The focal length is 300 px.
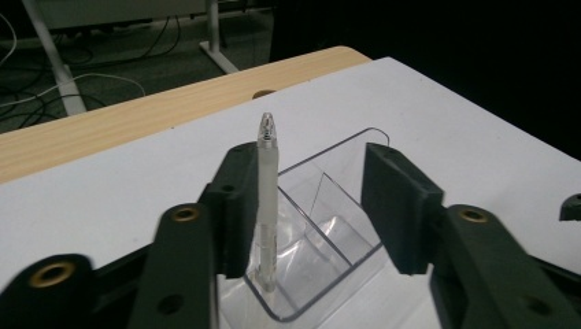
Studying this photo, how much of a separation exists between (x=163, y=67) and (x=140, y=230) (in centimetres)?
154.8

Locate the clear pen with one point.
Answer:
[267, 206]

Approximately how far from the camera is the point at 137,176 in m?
0.27

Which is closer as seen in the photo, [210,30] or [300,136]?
[300,136]

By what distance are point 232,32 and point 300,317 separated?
2085 millimetres

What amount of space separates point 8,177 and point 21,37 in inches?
71.93

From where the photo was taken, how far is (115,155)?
0.29 m

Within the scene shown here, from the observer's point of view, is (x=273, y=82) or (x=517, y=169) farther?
(x=273, y=82)

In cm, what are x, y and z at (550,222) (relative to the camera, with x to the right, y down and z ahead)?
(26.6, 5.9, 30.2)

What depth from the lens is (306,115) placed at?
0.37m

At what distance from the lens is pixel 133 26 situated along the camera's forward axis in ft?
5.96

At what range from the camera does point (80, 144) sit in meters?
0.32

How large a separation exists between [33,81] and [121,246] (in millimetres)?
1625

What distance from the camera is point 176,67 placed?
158.3 cm

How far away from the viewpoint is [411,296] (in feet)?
0.75

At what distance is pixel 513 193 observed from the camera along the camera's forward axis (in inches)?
12.77

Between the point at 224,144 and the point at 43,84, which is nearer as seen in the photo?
the point at 224,144

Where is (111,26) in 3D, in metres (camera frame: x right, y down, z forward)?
(-1.039, -0.800, 1.709)
